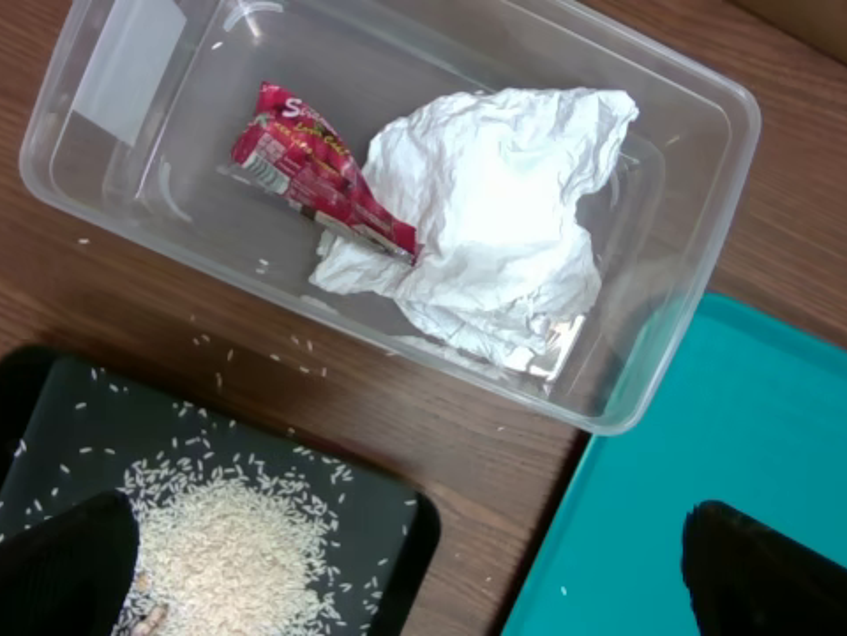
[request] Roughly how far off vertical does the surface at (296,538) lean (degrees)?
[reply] approx. 90 degrees
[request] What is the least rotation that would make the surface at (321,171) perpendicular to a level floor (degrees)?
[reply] approx. 68 degrees
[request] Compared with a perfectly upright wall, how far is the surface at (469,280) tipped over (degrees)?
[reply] approx. 83 degrees
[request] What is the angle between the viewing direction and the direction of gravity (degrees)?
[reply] approx. 5 degrees
